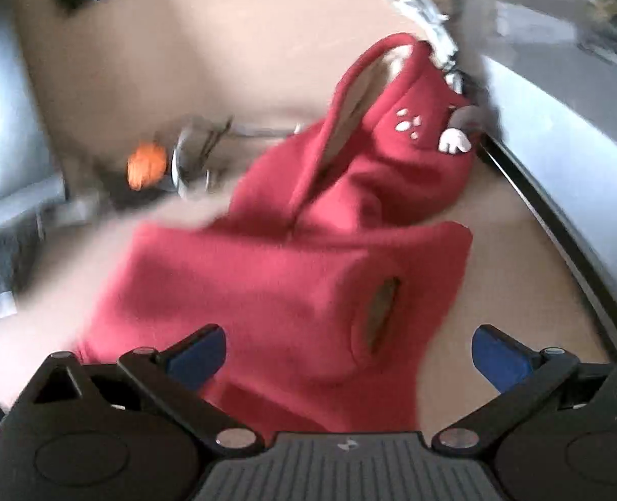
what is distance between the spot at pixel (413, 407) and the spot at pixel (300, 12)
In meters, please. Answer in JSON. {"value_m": 0.413}
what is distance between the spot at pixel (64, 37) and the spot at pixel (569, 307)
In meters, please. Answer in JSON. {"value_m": 0.648}
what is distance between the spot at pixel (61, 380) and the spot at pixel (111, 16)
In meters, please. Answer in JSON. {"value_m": 0.469}
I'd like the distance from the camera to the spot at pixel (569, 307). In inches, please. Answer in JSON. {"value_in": 10.0}
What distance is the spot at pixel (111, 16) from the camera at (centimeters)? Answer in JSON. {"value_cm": 35.8}
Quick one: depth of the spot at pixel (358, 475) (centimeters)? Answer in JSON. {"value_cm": 4.8}
